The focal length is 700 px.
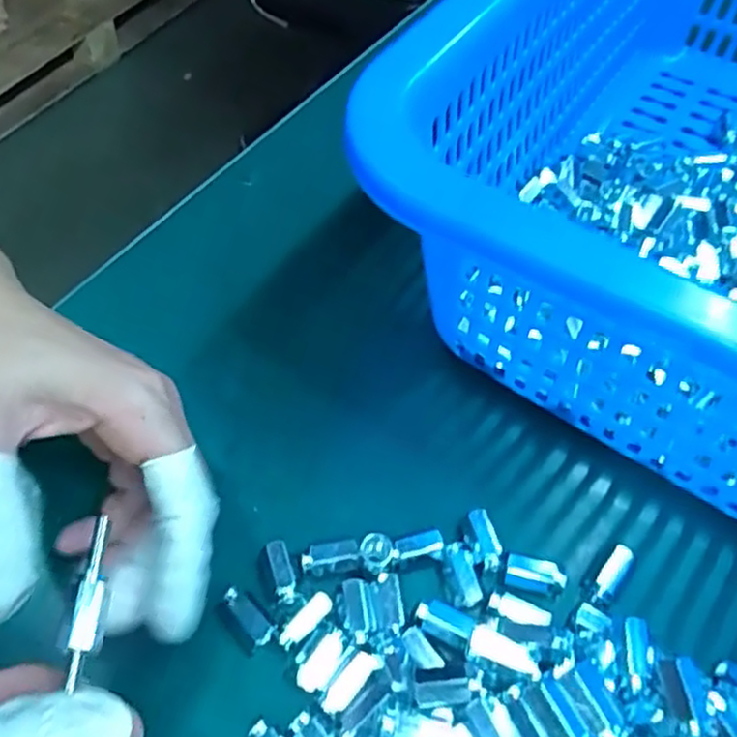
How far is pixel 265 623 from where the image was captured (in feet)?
0.849

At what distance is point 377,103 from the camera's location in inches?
8.94

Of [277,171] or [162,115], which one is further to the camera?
[162,115]

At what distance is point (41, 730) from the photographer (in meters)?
0.180

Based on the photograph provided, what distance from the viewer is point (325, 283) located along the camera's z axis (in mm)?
352

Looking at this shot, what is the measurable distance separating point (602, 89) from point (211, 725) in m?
0.381

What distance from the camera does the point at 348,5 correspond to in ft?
3.499

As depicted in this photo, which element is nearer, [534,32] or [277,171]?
[534,32]

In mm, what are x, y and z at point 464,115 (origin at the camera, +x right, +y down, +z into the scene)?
(38, -103, 279)

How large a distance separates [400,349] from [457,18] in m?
0.145

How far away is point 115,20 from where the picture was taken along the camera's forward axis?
1.559m

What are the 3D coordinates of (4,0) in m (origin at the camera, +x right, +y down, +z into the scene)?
(-0.897, -0.905, 1.557)

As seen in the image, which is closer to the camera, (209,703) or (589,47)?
(209,703)

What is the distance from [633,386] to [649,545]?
85 millimetres

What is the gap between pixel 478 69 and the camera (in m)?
0.271

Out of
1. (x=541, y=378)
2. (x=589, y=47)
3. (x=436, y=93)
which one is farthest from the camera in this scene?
(x=589, y=47)

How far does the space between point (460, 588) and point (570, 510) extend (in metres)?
0.063

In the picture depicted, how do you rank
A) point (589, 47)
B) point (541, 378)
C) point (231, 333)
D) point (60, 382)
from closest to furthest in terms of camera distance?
point (60, 382), point (541, 378), point (231, 333), point (589, 47)

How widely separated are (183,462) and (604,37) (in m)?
0.325

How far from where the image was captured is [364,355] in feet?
1.077

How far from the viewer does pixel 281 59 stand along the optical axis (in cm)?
151.6

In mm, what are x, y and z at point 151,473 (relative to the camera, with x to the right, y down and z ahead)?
(-72, 34, 229)

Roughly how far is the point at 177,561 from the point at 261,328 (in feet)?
0.438
